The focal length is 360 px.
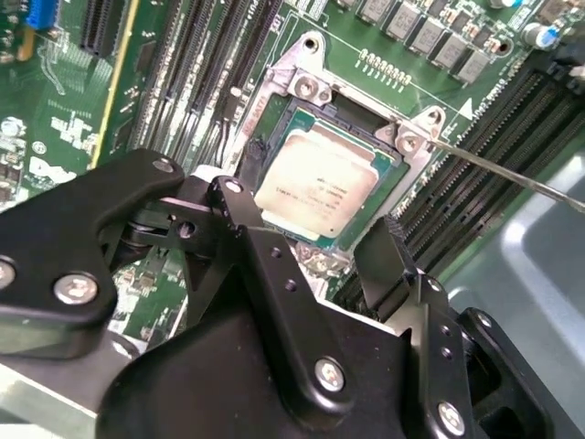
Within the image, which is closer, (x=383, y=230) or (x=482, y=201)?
(x=383, y=230)

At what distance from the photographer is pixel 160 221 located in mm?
94

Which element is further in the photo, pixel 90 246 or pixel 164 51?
pixel 164 51

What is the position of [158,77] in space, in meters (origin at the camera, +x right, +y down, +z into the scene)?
(-0.049, -0.052, 0.132)

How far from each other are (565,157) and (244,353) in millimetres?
160

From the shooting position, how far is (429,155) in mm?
151

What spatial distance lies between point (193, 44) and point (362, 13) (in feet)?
0.195

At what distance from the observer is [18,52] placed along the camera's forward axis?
4.71 inches

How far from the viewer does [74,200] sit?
76 millimetres

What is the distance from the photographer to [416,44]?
0.124 m

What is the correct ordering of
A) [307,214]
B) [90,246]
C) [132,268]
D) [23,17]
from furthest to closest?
[132,268] > [307,214] > [23,17] > [90,246]

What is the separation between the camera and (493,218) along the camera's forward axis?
0.544 feet

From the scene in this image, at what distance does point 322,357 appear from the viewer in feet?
0.214

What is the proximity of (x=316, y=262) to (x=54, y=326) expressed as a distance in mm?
131

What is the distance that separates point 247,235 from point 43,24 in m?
0.105

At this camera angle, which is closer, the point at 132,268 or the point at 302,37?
the point at 302,37

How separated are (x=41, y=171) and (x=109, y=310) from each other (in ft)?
0.425

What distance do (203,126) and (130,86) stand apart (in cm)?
3.2

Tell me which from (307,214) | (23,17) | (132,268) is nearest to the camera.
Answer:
(23,17)

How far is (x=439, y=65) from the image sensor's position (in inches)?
5.17

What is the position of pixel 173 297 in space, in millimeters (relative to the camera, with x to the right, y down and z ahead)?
(-65, 44, 198)

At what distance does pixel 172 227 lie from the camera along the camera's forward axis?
0.314ft

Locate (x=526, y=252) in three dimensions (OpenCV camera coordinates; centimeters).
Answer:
(10.5, 1.6, 16.0)
